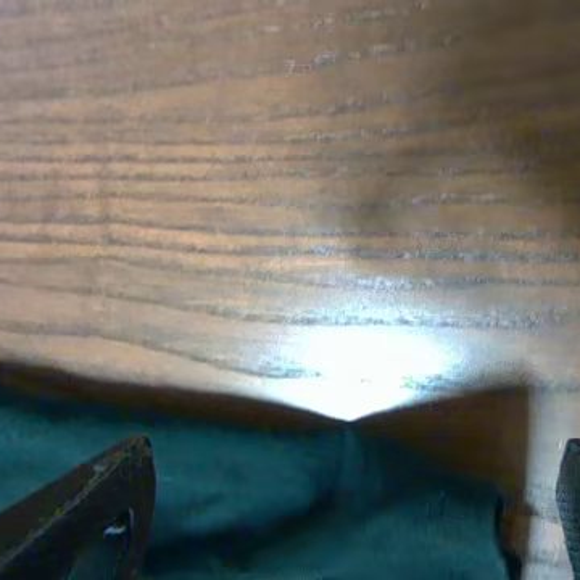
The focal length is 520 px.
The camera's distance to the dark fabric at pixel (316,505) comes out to 6.0 inches.
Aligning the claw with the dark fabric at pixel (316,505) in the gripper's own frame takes 0.5 inches left and 2.0 inches down.
